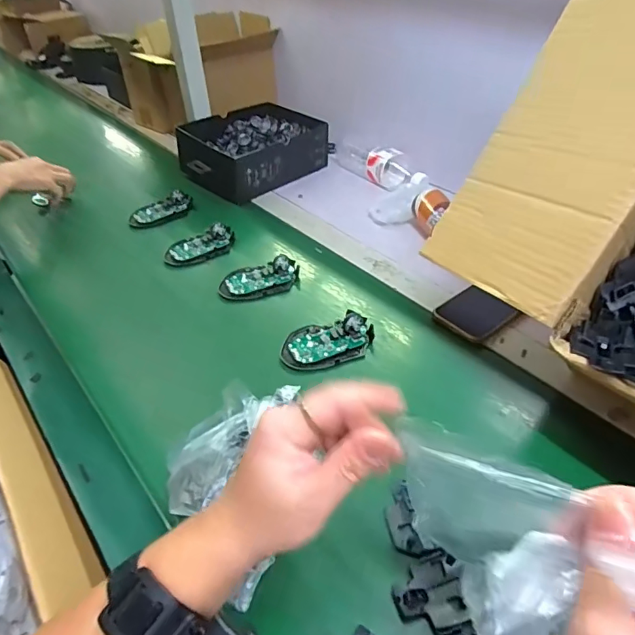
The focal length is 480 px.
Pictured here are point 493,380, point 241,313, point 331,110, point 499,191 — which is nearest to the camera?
point 499,191

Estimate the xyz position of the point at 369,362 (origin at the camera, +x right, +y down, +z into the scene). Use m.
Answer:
(0.062, 0.054, 0.573)

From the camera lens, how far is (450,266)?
495mm

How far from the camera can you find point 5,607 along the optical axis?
0.432m

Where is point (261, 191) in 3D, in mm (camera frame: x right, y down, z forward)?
(-102, -230, 881)

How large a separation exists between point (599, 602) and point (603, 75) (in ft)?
1.358

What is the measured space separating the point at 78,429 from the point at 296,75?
2.797 feet

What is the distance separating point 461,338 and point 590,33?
330 millimetres

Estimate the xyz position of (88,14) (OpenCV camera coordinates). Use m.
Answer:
(-0.889, -1.173, 1.871)

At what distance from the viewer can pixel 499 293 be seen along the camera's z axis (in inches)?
17.45

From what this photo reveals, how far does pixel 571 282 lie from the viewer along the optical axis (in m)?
0.400

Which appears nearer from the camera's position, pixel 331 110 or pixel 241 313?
pixel 241 313

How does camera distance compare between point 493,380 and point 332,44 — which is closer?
point 493,380

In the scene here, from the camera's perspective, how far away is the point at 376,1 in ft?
2.691

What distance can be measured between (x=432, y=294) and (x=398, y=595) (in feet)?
1.237

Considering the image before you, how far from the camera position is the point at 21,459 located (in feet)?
1.480

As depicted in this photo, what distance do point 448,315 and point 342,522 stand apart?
0.998ft

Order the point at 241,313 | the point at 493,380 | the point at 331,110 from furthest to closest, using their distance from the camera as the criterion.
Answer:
the point at 331,110 > the point at 241,313 > the point at 493,380

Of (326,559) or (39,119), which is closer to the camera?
(326,559)

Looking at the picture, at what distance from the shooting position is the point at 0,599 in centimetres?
42.9

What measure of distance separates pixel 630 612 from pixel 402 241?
0.589 m

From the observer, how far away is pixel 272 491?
0.281 metres

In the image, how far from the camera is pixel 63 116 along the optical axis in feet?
5.932
